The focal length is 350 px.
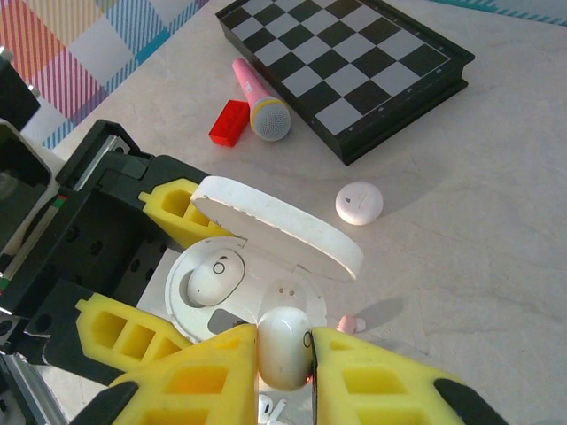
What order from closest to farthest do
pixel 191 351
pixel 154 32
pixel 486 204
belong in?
pixel 191 351 < pixel 486 204 < pixel 154 32

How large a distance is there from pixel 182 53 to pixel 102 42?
14.9cm

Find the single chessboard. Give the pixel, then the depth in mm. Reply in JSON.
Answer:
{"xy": [354, 62], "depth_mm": 427}

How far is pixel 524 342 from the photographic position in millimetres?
286

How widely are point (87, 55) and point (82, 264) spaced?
2.022 ft

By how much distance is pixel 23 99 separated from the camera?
3.95 inches

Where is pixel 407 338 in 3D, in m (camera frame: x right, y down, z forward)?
(0.115, 0.112, 0.311)

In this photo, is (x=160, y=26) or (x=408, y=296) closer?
(x=408, y=296)

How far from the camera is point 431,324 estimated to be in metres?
0.311

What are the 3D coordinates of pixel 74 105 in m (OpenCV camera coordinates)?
(-0.375, -0.198, 0.634)

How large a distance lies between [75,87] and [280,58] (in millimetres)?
398

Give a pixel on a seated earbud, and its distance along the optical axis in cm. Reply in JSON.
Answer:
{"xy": [215, 275], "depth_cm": 12.0}

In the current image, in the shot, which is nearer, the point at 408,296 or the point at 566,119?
the point at 408,296

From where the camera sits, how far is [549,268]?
306 mm

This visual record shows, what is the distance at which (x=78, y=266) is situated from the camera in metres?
0.136

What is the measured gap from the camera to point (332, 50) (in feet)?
1.470

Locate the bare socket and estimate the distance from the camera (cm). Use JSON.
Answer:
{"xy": [285, 292], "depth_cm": 12.1}

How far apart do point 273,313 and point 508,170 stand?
1.196ft

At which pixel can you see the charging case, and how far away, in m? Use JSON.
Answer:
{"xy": [267, 244], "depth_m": 0.119}

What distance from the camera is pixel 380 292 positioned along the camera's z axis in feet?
1.101

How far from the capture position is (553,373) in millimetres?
272
